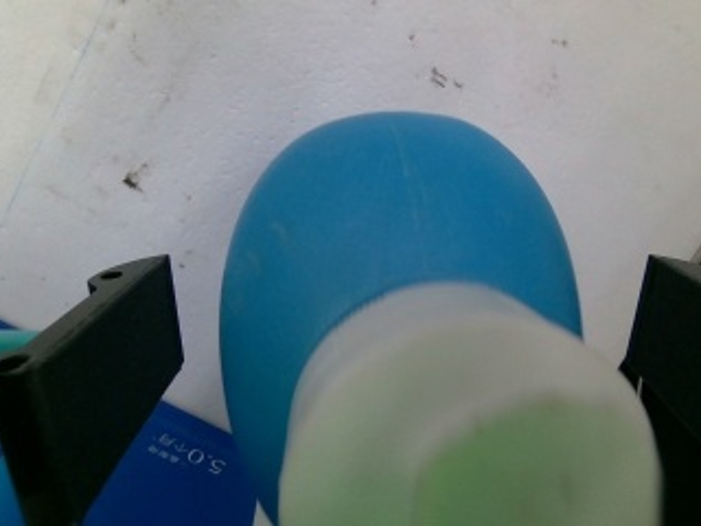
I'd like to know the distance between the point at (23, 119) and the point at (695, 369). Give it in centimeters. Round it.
That's roughly 25 cm.
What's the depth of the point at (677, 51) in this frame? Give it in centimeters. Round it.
I'd estimate 22 cm.
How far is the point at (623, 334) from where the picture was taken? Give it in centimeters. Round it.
Somewhere near 24 cm.
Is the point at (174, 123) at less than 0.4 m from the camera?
yes
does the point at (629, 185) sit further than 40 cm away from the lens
no
